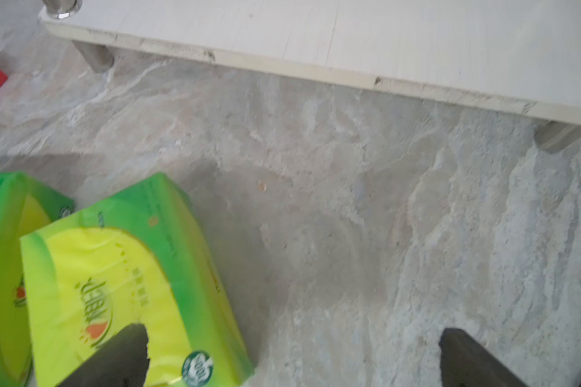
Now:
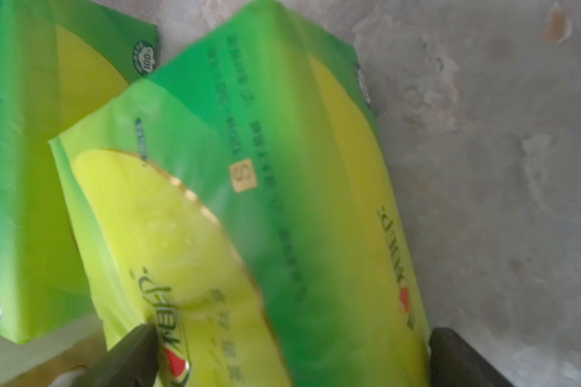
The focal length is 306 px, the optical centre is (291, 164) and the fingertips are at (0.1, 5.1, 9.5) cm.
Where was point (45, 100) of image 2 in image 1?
[9, 230]
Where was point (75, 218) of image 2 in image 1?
[29, 275]
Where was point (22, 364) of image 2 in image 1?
out of view
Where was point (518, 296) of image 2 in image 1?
[271, 293]
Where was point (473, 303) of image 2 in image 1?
[254, 304]
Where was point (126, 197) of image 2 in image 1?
[84, 246]
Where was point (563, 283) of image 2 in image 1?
[285, 281]
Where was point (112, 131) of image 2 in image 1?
[81, 220]
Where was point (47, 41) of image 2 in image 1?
[20, 201]
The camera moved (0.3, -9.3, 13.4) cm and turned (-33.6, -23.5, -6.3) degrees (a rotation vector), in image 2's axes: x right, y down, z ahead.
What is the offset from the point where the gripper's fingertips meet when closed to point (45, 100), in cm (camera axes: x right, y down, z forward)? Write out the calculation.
Same point in image 1: (9, 230)
Lens distortion: small
With the camera's turn undone = (9, 230) rotated by (33.6, 23.5, 6.3) degrees = (180, 27)
Parallax in x = 180 - 45 = 135 px
Pixels from centre = 180 - 291 = -111 px
Depth = (focal length · move right - pixels from centre · move ahead) / parallax = (306 · 0.3 - (-111) · 13.4) / 135 = (91.8 - (-1487.4)) / 135 = 1579.2 / 135 = 11.7 cm
Right of the camera = (x - centre x) · depth / focal length = (45 - 291) · 11.7 / 306 = -9.4 cm
Down from the camera = (y - centre y) · depth / focal length = (100 - 164) · 11.7 / 306 = -2.4 cm
From the fingertips = (right, down, depth) - fingertips = (-9.4, -2.4, 11.7) - (0.1, 5.1, 9.5) = (-9.5, -7.5, 2.2) cm
Between the fingers? no
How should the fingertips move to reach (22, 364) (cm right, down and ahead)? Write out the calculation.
Same point in image 1: out of view, so can't triangulate
Depth by eye ≈ 13.3 cm
Right of the camera ≈ -11.7 cm
Down from the camera ≈ 8.1 cm
From the fingertips = (right, down, depth) - fingertips = (-11.7, 8.1, 13.3) - (0.1, 5.1, 9.5) = (-11.8, 3.0, 3.8) cm
Between the fingers? no
